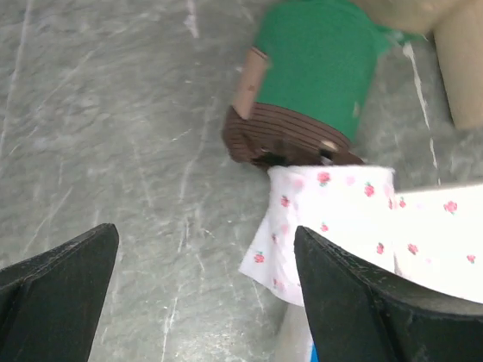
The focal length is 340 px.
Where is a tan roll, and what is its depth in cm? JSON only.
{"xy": [465, 34], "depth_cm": 29.9}
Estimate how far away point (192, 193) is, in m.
0.373
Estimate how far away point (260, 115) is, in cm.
27.5
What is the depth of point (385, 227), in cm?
26.6
